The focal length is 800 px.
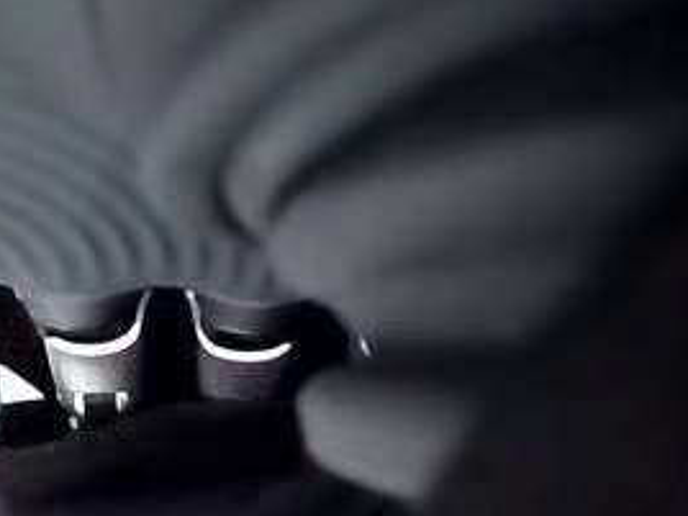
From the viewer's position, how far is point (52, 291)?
0.067m

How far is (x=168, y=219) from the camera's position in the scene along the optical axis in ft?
0.201

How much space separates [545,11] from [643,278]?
0.016 m

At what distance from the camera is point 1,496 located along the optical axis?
115 mm

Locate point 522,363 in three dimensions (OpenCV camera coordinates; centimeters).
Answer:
(1.2, 0.7, 5.4)

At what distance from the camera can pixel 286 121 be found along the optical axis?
5.4 centimetres

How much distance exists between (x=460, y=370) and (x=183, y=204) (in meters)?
0.023

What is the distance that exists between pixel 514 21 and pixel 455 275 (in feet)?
0.047

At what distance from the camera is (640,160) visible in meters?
0.050

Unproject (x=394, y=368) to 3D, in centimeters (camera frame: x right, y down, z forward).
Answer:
(0.4, 0.8, 6.0)

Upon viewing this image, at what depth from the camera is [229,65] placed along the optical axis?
5.1 centimetres

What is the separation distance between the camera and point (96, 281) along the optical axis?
0.065 metres

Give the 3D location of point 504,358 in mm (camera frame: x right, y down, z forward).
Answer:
(10, 7, 55)

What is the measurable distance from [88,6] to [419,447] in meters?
0.036

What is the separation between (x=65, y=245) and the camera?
6.2cm

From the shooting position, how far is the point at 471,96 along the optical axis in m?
0.051
